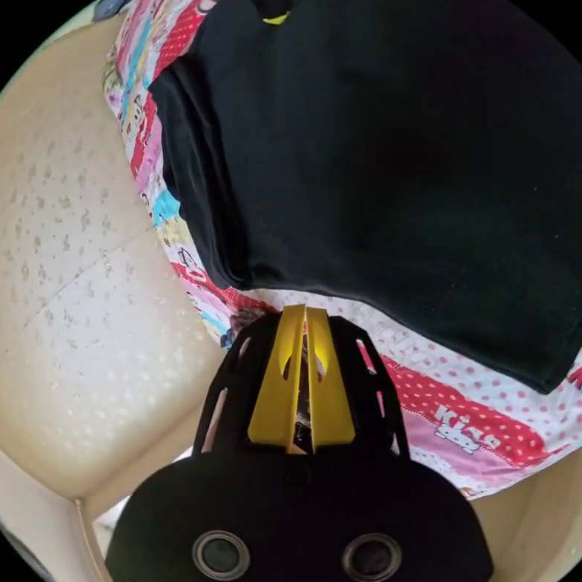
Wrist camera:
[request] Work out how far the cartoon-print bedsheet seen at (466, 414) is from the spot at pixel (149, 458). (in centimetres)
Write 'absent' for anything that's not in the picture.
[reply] About 196.6 centimeters.
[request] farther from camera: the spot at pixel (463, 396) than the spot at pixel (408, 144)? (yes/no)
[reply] Yes.
